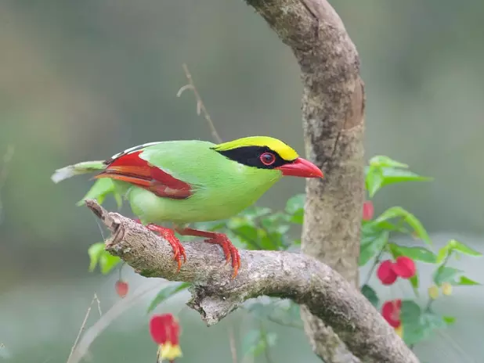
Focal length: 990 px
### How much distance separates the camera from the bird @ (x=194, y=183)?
795 millimetres from the camera.

